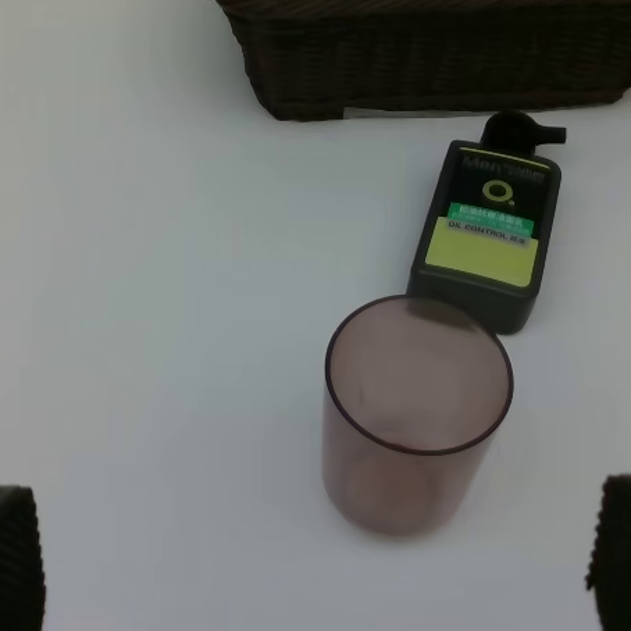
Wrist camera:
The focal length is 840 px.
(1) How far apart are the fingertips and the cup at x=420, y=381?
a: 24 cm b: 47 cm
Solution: a
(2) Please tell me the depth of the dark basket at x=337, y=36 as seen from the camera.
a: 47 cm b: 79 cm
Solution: a
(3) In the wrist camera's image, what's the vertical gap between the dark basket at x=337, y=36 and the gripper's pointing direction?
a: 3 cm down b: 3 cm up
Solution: b
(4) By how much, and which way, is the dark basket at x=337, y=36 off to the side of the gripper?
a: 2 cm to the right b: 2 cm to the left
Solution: a
